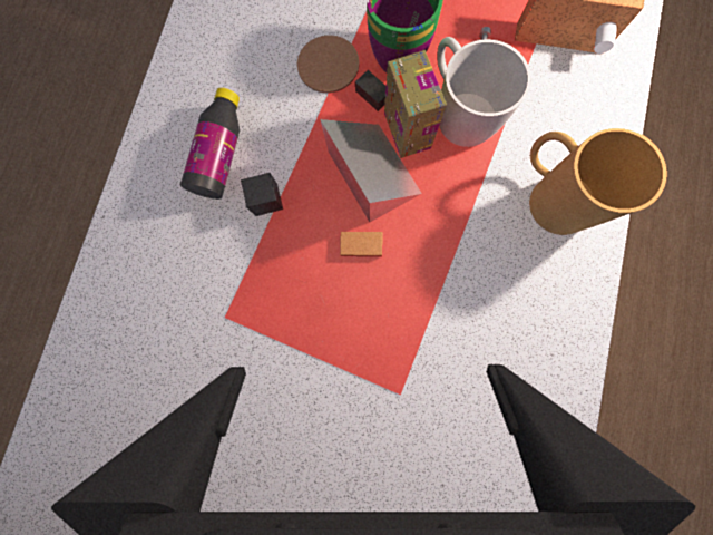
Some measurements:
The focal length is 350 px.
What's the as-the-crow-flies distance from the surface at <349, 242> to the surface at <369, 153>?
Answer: approx. 11.2 centimeters
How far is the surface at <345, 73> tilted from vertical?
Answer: approx. 90°
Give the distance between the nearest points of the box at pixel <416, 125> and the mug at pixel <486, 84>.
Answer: approx. 1.4 centimeters
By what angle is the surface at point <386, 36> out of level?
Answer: approx. 89°
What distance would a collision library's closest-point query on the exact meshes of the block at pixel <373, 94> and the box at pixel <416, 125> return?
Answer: approx. 0.8 centimeters
